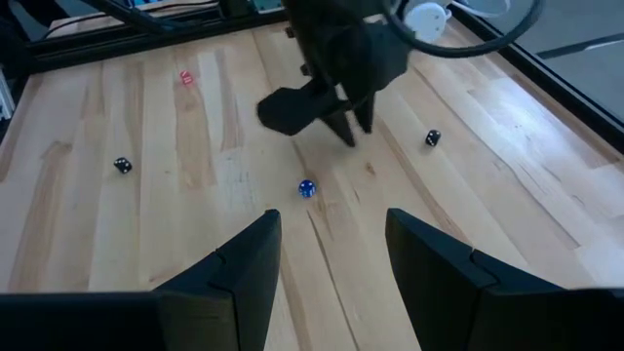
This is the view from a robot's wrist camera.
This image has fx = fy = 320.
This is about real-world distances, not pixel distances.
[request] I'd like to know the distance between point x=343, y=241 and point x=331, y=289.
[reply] 0.048 m.
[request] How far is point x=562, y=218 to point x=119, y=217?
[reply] 0.458 m.
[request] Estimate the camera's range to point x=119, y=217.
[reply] 0.343 m.
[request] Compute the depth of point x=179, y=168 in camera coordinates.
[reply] 0.381 m.
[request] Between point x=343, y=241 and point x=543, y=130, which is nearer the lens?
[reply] Point x=343, y=241.
